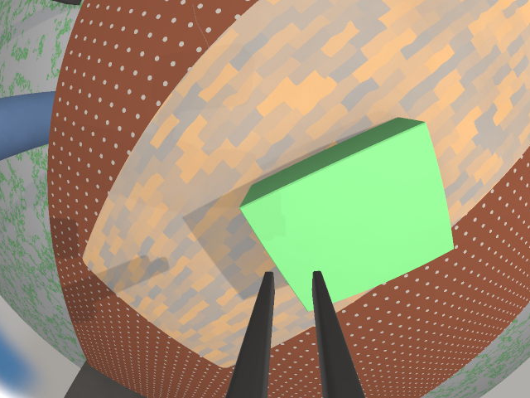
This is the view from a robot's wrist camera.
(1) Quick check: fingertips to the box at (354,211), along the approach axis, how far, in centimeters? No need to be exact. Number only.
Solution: 4
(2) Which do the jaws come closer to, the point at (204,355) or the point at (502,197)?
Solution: point at (502,197)
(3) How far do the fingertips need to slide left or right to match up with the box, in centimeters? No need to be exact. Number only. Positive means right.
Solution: 3
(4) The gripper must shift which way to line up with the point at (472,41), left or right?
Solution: right
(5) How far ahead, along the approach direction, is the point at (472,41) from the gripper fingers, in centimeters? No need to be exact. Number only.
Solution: 8
